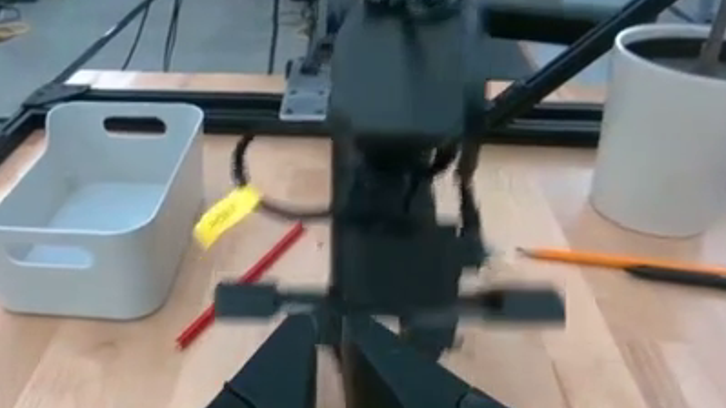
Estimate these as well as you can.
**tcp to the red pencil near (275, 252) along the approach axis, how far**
13.7 in.

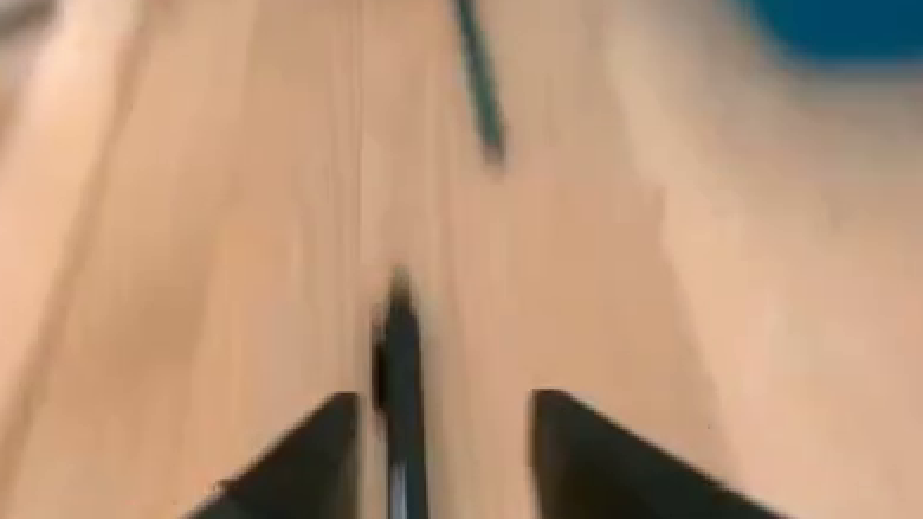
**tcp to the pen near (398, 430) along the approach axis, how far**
2.7 in.

